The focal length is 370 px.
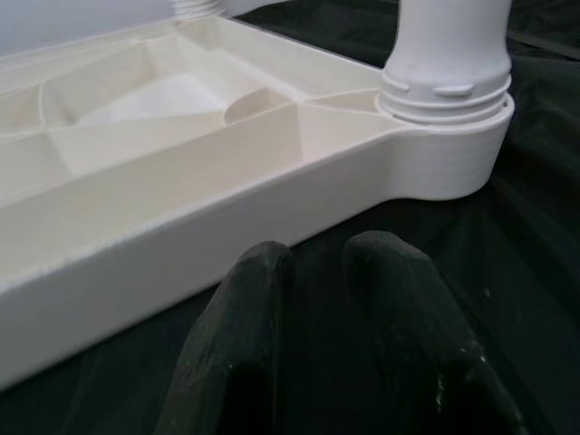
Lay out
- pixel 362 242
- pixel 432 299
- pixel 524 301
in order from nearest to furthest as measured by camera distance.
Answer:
pixel 432 299
pixel 362 242
pixel 524 301

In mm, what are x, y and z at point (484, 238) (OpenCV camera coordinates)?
(79, 10, 148)

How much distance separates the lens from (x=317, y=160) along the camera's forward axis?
5.49 inches

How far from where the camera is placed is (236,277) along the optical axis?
2.81 inches

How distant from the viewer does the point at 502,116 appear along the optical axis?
14.2 centimetres

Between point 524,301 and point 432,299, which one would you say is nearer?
point 432,299

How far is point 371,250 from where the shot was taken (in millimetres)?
85

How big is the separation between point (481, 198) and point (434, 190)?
0.094 ft

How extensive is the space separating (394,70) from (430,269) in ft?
0.314

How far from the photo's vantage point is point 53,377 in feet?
0.400

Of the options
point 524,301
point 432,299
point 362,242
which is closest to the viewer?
point 432,299

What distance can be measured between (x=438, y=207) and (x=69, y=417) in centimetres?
15.4

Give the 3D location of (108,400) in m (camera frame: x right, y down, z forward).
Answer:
(-0.057, 0.058, 0.114)

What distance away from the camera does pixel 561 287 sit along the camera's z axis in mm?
129

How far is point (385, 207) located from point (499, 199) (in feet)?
0.169

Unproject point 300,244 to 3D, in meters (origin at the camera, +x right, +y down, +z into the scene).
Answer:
(0.004, 0.012, 0.143)

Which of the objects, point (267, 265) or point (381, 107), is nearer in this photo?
point (267, 265)

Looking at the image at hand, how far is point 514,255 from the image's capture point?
5.56 inches

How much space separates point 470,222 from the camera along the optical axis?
0.505 ft

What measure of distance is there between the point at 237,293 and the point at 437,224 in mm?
112

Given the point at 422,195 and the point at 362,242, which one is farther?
the point at 422,195

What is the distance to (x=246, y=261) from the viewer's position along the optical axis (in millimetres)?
77
